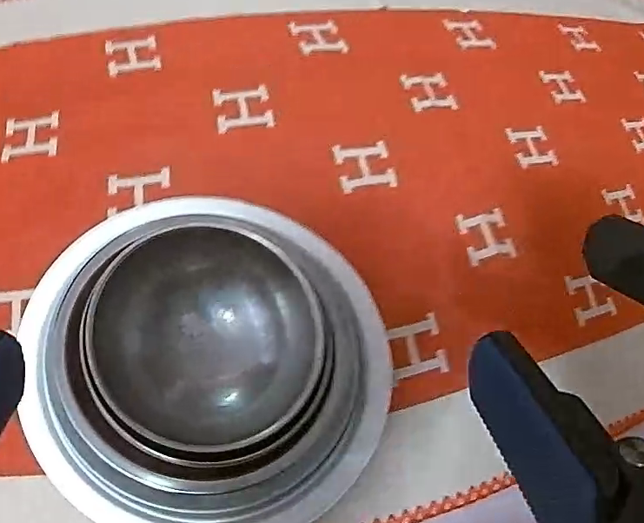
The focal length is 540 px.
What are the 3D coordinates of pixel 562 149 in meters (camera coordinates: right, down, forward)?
(0.237, -0.099, 0.474)

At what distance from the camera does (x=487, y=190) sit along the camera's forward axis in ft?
1.416

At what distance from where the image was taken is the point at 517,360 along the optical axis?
10.6 centimetres

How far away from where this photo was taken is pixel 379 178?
0.415 m

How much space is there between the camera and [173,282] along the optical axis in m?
0.253

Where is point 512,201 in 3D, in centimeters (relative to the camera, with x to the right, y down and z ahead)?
(16.3, -4.6, 43.3)

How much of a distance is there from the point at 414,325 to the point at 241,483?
175 mm

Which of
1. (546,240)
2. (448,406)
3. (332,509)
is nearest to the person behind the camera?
(332,509)

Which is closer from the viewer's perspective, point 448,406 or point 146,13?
point 448,406

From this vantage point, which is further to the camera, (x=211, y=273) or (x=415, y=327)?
(x=415, y=327)

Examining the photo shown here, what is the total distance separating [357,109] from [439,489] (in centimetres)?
30.6

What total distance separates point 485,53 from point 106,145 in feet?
1.274

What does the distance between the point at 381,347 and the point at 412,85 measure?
0.256 meters

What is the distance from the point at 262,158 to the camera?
401 millimetres

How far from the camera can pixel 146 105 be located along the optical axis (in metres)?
0.402

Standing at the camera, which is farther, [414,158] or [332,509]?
[414,158]

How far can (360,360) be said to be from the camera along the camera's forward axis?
32.7 cm

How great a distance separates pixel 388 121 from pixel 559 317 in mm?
217

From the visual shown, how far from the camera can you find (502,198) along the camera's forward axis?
432 mm

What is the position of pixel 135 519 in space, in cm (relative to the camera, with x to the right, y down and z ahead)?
(-9.7, 14.7, 26.1)

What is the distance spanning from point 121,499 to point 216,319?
0.124 meters

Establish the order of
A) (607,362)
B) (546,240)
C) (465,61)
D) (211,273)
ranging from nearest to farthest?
(211,273) → (607,362) → (546,240) → (465,61)

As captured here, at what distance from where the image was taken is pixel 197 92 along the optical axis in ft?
1.368
